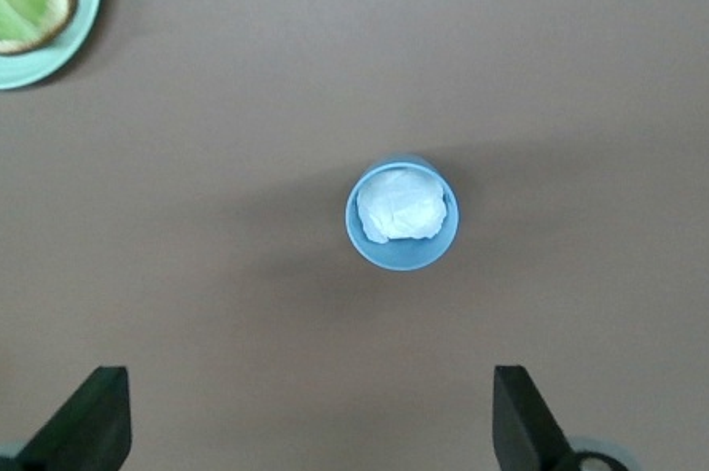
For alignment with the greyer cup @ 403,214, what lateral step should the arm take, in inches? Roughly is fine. 2 in to the right.
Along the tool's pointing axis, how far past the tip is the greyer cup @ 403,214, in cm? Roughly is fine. 31 cm.
